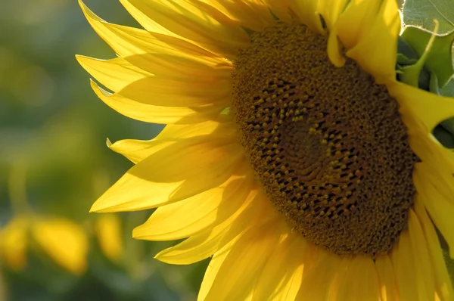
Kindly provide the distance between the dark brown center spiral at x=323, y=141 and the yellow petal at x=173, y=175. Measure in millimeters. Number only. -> 81
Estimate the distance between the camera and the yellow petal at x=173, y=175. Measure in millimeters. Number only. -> 564
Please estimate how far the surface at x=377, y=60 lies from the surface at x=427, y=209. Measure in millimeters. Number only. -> 76
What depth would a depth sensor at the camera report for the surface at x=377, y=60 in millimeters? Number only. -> 480
